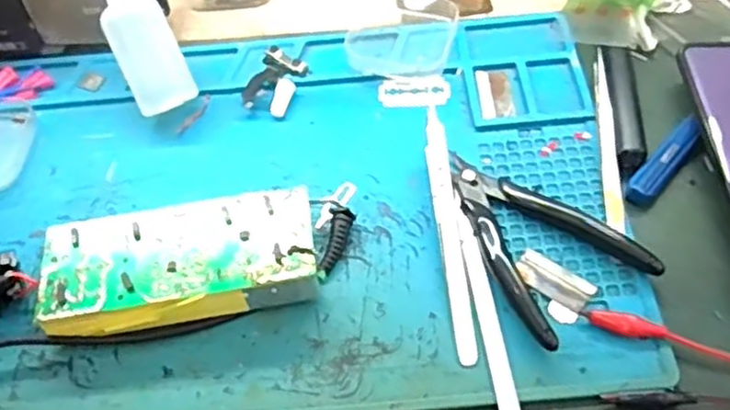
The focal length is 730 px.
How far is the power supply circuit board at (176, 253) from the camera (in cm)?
36.4
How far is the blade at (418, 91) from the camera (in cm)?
44.4
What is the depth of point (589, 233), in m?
0.37
